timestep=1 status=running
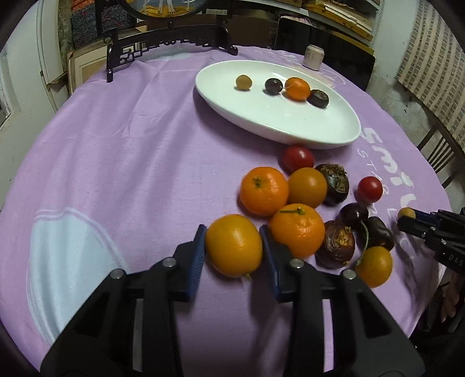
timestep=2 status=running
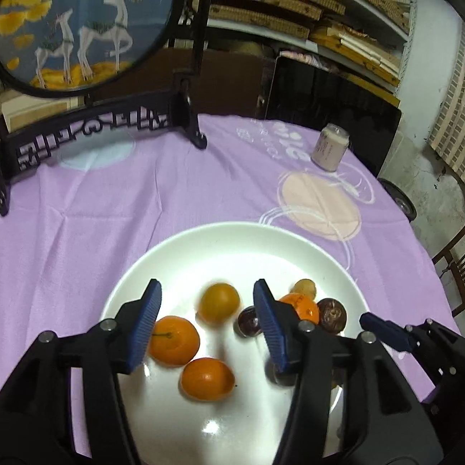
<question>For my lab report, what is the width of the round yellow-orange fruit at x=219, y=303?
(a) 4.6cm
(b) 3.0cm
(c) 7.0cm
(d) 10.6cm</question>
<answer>b</answer>
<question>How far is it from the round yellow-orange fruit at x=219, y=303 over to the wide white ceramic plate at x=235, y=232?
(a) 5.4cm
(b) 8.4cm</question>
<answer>b</answer>
